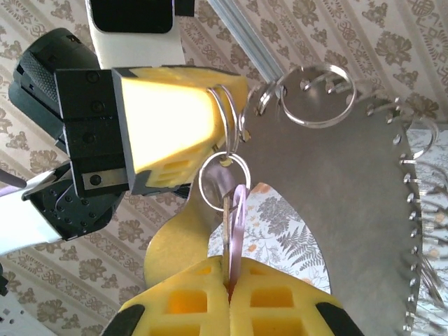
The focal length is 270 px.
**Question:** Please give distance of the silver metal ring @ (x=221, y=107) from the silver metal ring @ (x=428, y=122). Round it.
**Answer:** approximately 24 inches

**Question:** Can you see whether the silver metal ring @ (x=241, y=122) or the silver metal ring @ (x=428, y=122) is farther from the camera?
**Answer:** the silver metal ring @ (x=428, y=122)

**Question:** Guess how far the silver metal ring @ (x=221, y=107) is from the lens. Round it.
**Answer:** approximately 3 inches

